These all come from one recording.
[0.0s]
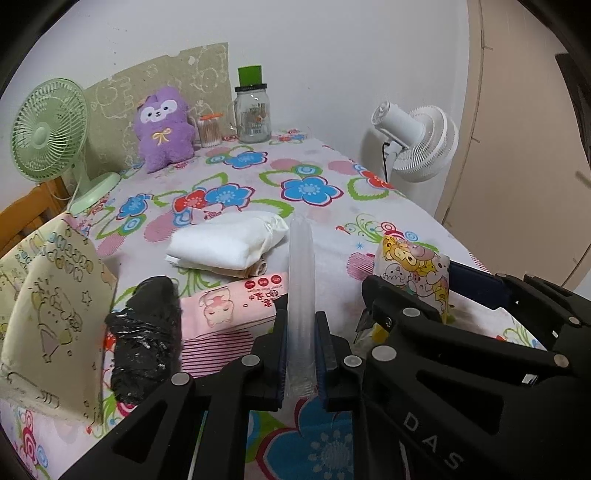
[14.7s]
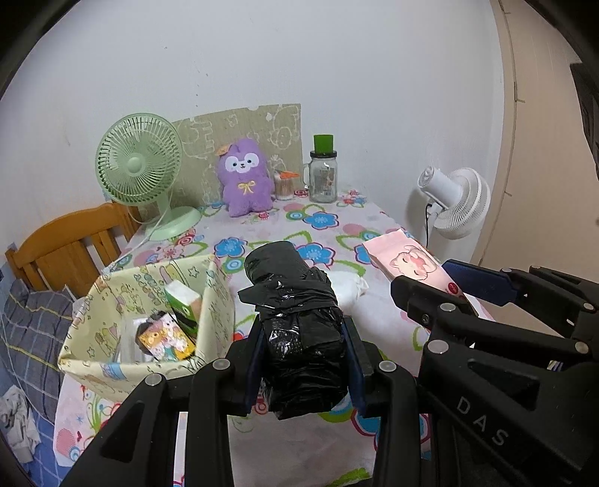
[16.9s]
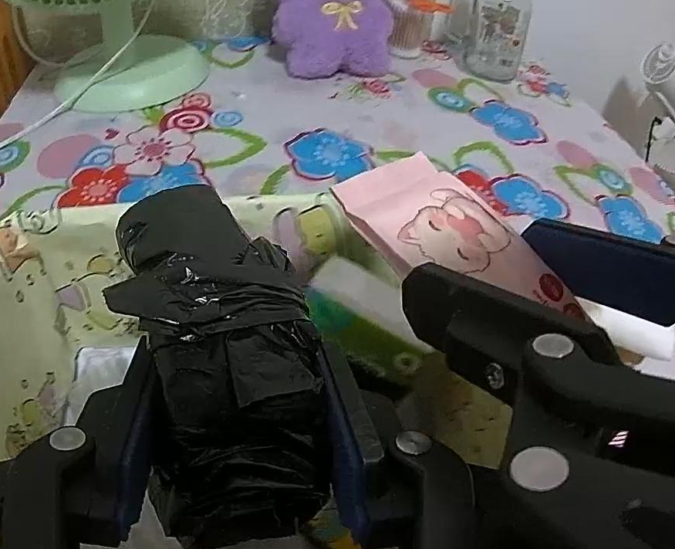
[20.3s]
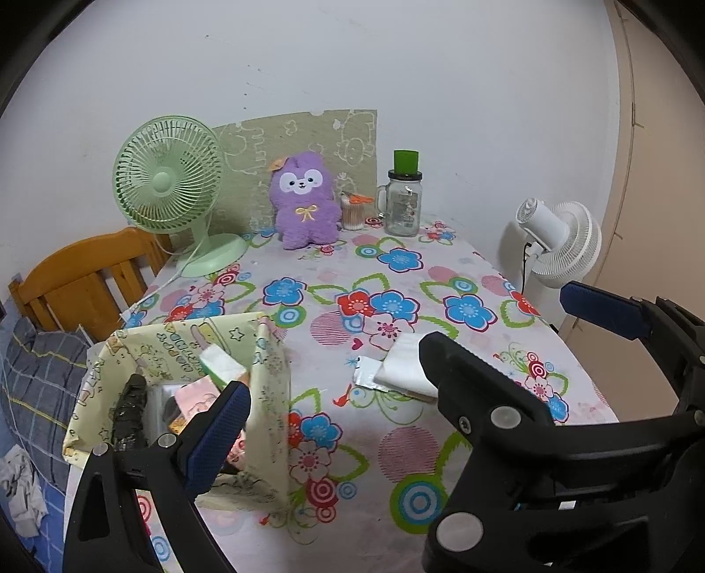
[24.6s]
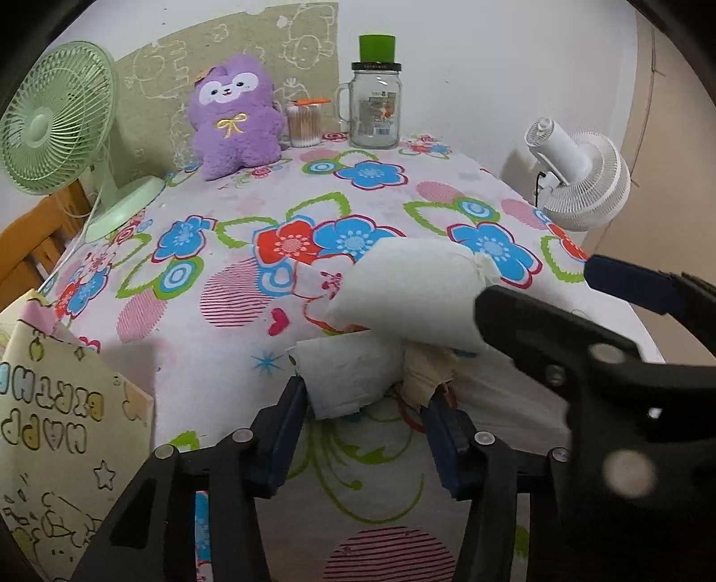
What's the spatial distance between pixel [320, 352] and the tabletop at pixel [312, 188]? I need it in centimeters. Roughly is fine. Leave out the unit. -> 22
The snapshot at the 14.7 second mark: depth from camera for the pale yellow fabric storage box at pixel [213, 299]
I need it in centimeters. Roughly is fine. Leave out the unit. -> 22
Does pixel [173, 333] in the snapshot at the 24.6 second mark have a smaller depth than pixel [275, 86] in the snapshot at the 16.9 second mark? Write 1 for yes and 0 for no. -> 1
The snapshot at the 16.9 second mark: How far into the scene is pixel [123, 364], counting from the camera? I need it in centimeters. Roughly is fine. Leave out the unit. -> 22
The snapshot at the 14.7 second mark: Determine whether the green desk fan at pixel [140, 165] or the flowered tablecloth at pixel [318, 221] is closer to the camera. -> green desk fan
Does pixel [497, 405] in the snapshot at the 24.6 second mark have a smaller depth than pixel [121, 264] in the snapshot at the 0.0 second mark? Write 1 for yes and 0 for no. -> 1
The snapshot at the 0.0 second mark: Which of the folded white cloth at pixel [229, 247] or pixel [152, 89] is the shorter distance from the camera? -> folded white cloth at pixel [229, 247]
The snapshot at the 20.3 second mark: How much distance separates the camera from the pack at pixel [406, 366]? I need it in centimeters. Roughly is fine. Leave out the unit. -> 24
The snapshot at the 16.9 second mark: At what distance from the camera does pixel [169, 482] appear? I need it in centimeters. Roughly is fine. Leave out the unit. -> 9
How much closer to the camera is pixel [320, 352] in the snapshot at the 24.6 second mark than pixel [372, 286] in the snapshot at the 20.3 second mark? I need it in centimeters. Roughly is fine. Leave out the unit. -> 31
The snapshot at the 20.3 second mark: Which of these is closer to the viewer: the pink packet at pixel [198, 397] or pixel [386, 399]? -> pink packet at pixel [198, 397]
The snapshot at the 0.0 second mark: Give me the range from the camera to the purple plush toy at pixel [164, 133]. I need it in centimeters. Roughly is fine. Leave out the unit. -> 37
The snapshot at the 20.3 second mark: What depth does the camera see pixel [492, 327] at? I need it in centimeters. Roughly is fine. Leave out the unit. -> 35
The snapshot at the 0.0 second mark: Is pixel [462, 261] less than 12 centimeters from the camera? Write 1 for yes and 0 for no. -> 0
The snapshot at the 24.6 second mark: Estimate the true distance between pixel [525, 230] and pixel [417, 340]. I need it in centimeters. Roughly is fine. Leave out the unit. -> 20
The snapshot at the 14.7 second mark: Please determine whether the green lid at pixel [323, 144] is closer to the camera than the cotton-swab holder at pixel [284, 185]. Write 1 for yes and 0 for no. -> 1
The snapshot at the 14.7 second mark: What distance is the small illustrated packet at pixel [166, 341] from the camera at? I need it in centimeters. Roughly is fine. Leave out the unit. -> 22
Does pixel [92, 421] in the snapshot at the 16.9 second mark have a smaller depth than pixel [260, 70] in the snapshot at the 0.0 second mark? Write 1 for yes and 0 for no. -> 1
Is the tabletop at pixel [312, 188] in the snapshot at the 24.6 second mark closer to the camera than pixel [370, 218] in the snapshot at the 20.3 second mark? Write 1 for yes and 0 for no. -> 1
